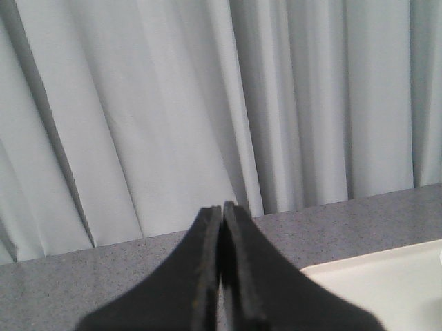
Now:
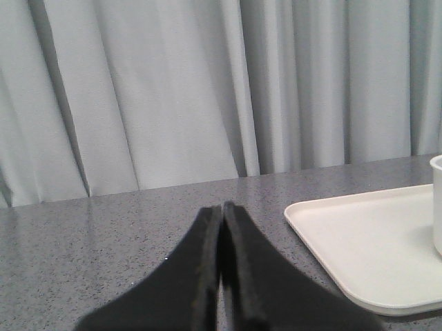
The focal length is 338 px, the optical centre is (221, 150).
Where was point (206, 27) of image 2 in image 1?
[204, 71]
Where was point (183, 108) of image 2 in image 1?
[184, 155]
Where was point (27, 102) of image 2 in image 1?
[26, 161]
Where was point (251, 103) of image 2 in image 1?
[252, 143]
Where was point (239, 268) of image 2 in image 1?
on the gripper
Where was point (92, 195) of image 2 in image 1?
[96, 245]
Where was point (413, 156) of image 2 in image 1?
[416, 187]
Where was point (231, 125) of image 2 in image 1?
[232, 166]
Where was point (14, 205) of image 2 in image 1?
[19, 260]
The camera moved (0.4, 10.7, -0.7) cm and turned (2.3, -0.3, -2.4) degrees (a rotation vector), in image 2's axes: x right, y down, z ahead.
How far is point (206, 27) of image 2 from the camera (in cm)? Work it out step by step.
Same point in image 1: (204, 71)
Lens distortion: small
Corrected for the turn = (204, 71) rotated by (-2.3, 0.3, 2.4) degrees = (209, 85)
Shift in y = 85 - 27 = 58 px
Pixels from centre = 85 - 150 = -65 px
Depth = (focal length * move down - pixels from centre * move ahead) / shift = (338 * 10.7 - (-65) * (-0.7)) / 58 = (3616.6 - 45.5) / 58 = 3571.1 / 58 = 61.6 cm
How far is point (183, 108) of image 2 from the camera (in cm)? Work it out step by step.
Same point in image 1: (184, 155)
Lens distortion: small
Corrected for the turn = (184, 155) rotated by (-2.3, 0.3, 2.4) degrees = (185, 167)
Shift in y = 167 - 108 = 59 px
Pixels from centre = 167 - 150 = 17 px
Depth = (focal length * move down - pixels from centre * move ahead) / shift = (338 * 10.7 - 17 * (-0.7)) / 59 = (3616.6 - (-11.9)) / 59 = 3628.5 / 59 = 61.5 cm
